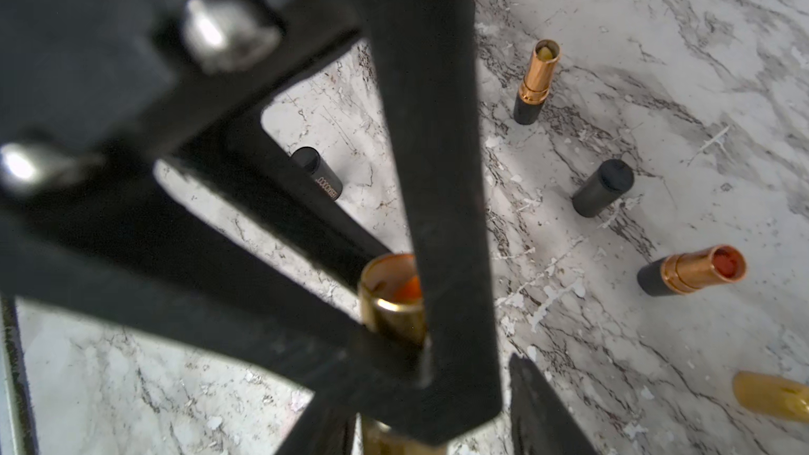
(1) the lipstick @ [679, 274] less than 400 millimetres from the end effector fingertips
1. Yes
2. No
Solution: 1.
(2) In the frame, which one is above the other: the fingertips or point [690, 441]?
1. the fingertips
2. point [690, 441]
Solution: 1.
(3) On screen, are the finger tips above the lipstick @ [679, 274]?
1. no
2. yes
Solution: 1.
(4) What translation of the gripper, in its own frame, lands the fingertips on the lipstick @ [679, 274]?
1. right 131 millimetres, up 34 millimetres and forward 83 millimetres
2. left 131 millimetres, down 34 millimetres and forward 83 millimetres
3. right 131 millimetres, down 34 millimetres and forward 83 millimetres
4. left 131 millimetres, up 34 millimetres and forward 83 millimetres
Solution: 3.
